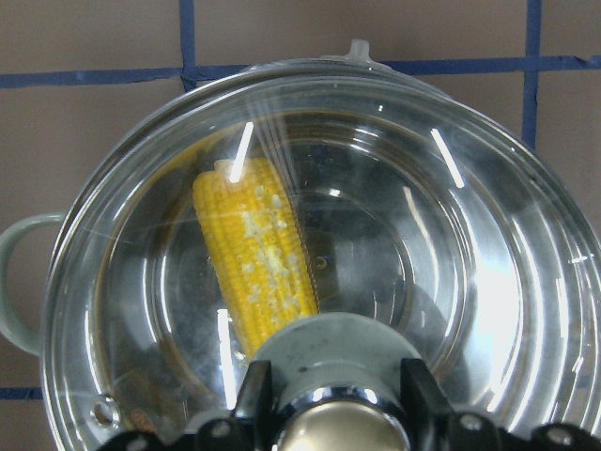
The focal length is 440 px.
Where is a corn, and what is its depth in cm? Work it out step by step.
Location: (254, 254)
Endpoints: (212, 265), (299, 236)
Apparent span = sqrt((299 - 212)**2 + (265 - 236)**2) = 92 px
Real span ~ 5.0 cm
Distance = focal length * real span / apparent span = 440 * 5.0 / 92 = 23.9 cm
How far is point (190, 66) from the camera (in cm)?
31.1
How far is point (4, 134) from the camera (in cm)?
31.8
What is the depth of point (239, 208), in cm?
22.6
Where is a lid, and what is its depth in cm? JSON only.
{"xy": [470, 243], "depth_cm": 24.7}
